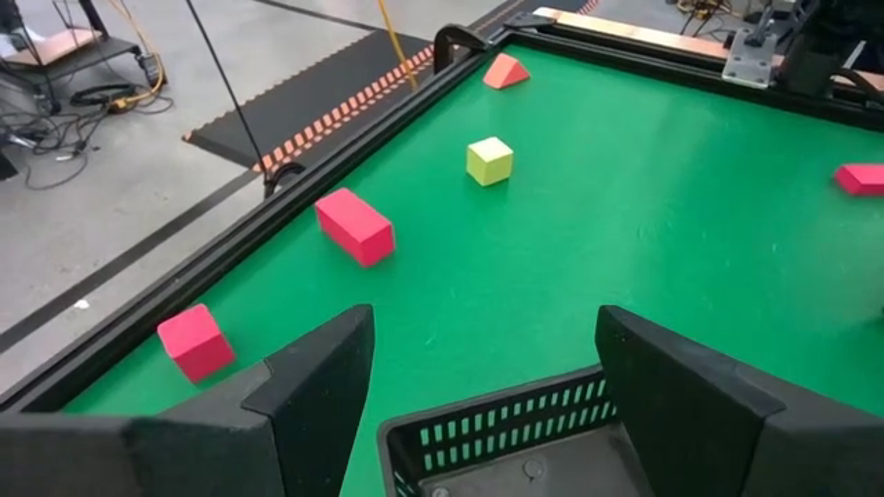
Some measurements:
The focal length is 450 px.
To get to the red block located at column 354, row 225, does the pink block located at column 195, row 343 need to travel up or down in the frame? up
is a 2 centimeters opening between the fingers too small for the red block located at column 354, row 225? yes
which way does the red block located at column 354, row 225 need to move to get to the pink block located at column 195, row 343? left or right? left
